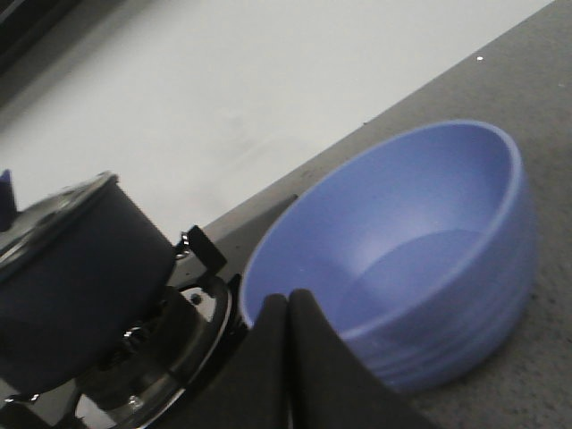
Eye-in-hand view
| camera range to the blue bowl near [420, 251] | 10.7 in. |
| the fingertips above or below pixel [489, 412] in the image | Above. |
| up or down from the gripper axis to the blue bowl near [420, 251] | Down. |
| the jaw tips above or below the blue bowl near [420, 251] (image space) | Below. |
